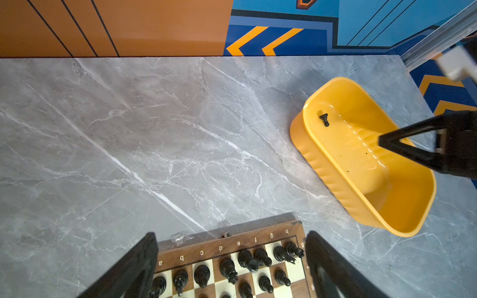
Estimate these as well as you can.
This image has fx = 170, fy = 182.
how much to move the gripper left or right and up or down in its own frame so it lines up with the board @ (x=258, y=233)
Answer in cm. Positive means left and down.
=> (-3.9, 12.9)
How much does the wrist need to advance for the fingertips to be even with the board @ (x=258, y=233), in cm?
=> 10.3
